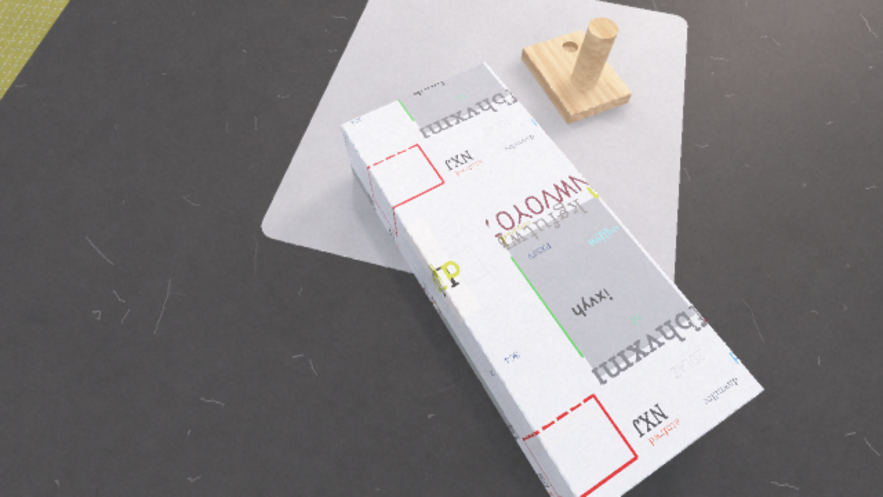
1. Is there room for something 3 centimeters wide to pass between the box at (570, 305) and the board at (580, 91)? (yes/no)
yes
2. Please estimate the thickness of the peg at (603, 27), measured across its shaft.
2 centimeters
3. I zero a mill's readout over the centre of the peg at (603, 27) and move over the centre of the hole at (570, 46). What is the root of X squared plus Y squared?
4 centimeters
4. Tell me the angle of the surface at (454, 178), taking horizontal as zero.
0°
